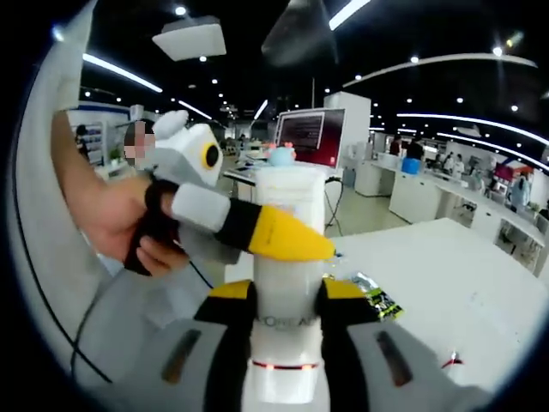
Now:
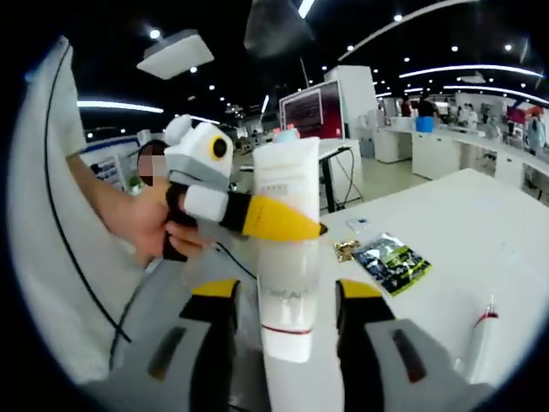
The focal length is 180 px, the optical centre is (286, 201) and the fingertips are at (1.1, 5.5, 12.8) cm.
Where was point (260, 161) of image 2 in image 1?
[267, 180]
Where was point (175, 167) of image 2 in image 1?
[163, 162]
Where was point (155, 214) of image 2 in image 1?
[125, 212]
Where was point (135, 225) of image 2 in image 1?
[98, 217]
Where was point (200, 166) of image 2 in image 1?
[189, 169]
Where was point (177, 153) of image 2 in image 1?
[168, 147]
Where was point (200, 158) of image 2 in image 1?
[191, 160]
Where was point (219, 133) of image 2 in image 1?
[213, 139]
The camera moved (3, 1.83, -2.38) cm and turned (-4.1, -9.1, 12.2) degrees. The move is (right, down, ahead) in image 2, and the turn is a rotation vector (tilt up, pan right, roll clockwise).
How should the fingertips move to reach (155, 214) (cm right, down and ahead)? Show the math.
Same point in image 1: (125, 212)
Lens distortion: too large to triangulate
Depth ~ 13.6 cm
Right of the camera ~ -12.2 cm
Down from the camera ~ 1.2 cm
Offset = (right, down, depth) - fingertips = (-12.2, 1.2, 13.6) - (1.1, 5.5, 12.8) = (-13.3, -4.3, 0.8) cm
Between the fingers? no
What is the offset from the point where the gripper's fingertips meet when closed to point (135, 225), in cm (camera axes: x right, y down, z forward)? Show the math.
Same point in image 1: (98, 217)
Lens distortion: too large to triangulate
Depth ~ 13.4 cm
Right of the camera ~ -15.4 cm
Down from the camera ~ 2.5 cm
Offset = (right, down, depth) - fingertips = (-15.4, 2.5, 13.4) - (1.1, 5.5, 12.8) = (-16.5, -3.0, 0.6) cm
Between the fingers? no
